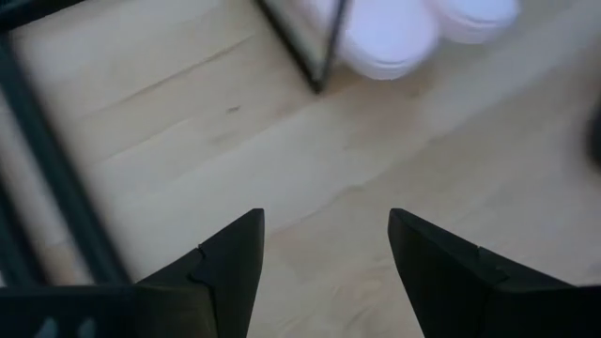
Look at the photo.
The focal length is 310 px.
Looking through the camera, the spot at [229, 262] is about 0.069 m away.
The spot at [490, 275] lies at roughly 0.062 m from the camera.
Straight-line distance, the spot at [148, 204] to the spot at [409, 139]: 0.253 m.
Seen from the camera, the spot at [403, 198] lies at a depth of 0.290 m.
